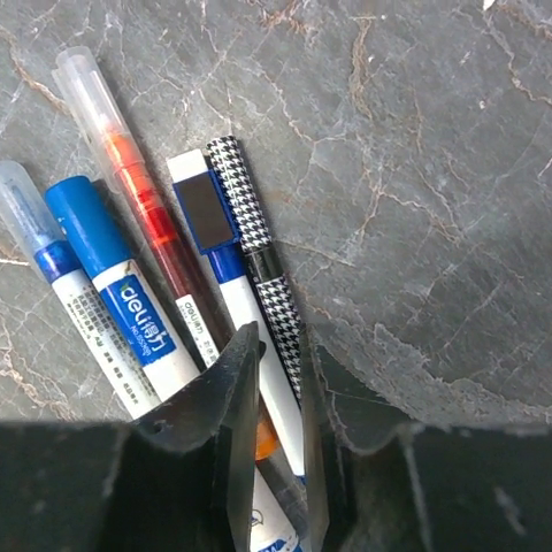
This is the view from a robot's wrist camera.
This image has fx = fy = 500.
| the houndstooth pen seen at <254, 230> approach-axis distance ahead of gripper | 28 millimetres |
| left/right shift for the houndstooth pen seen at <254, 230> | left 8 millimetres |
